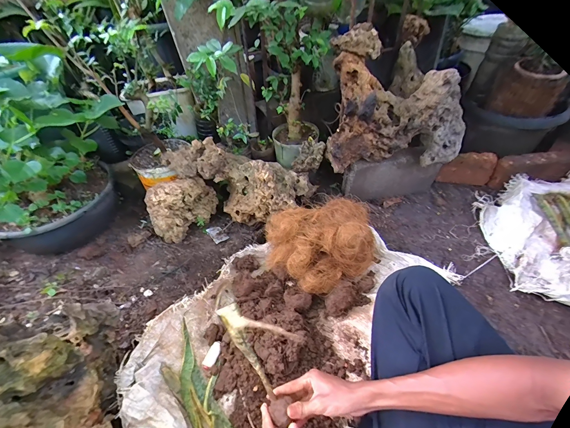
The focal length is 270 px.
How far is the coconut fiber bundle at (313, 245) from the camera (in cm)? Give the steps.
Edges: (265, 238), (375, 238)
Real span: about 28.2 cm
Span in pixels = 375 - 265 = 110 px
Distance = focal length * real span / span in pixels = 270 * 28.2 / 110 = 69.2 cm
